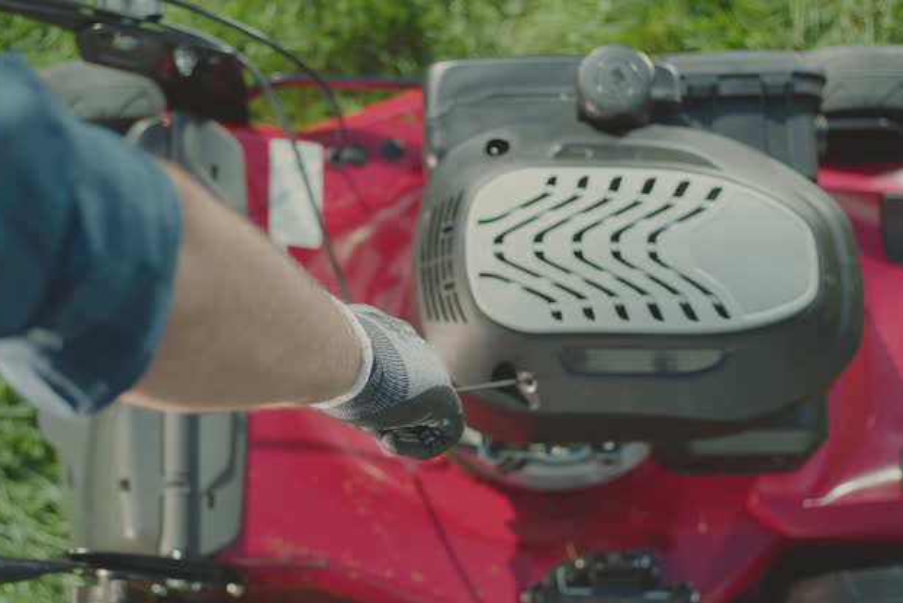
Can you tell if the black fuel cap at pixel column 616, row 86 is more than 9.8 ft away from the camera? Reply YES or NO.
NO.
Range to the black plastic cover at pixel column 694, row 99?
4.1 ft.
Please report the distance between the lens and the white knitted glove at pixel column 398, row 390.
3.4 ft.
